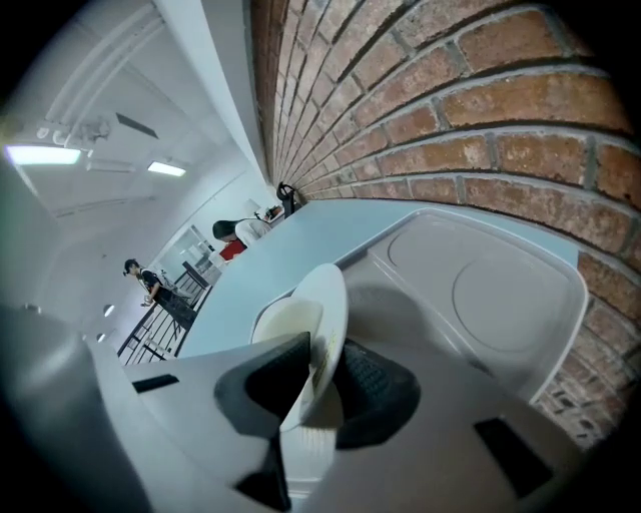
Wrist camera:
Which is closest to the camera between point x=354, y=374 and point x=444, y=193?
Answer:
point x=354, y=374
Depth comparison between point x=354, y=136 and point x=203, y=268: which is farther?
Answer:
point x=203, y=268
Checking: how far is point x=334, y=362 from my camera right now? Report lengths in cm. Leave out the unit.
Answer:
8.0
